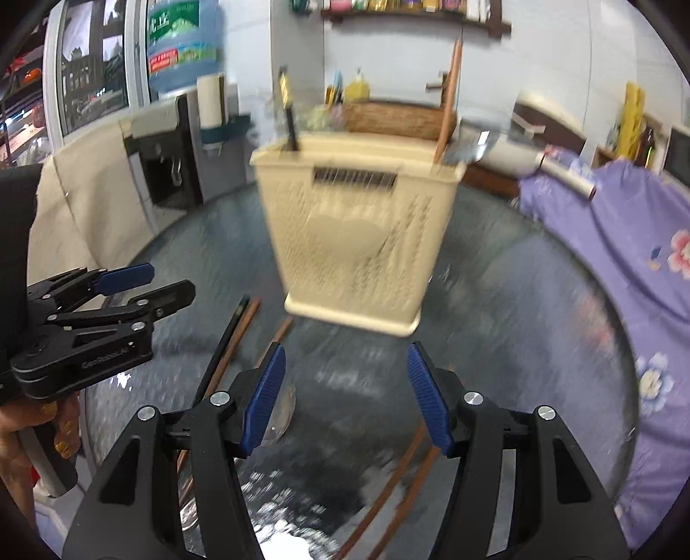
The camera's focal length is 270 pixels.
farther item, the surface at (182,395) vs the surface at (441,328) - the surface at (441,328)
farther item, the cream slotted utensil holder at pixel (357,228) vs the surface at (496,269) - the surface at (496,269)
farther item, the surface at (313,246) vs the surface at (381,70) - the surface at (381,70)
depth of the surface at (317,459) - 16.0 cm
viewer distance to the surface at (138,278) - 17.4 cm
